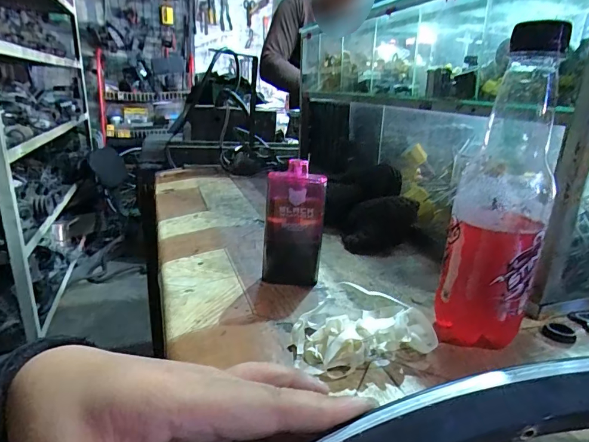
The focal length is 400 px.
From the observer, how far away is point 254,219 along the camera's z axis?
50.1 centimetres

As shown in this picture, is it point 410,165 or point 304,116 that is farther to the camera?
point 304,116

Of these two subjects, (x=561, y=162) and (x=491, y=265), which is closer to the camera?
(x=491, y=265)

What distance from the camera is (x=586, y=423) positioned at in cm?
16.3

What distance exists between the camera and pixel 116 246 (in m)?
2.551

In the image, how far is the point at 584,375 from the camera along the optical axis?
162mm

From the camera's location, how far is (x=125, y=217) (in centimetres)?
255.4

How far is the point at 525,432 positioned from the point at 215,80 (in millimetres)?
856

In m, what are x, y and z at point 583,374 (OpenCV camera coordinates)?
(0.116, 0.062, 0.163)

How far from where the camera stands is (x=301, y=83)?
782 millimetres

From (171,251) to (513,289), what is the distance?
1.017 feet

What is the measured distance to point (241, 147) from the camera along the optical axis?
2.667ft

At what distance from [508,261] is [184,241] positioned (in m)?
0.311

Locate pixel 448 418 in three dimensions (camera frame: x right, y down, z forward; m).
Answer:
(0.060, 0.077, 0.157)

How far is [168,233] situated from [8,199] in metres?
1.113

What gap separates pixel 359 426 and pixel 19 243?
148.8 centimetres

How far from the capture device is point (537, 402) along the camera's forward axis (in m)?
0.159

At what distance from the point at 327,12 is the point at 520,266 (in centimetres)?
103.0

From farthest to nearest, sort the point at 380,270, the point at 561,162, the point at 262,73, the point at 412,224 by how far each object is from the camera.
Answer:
the point at 262,73, the point at 412,224, the point at 380,270, the point at 561,162

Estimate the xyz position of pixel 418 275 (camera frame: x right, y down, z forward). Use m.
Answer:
(0.115, 0.050, 0.376)

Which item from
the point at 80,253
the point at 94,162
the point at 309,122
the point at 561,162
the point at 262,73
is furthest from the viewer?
the point at 94,162

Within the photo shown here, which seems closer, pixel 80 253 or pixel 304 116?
pixel 304 116

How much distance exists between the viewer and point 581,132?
26.6cm
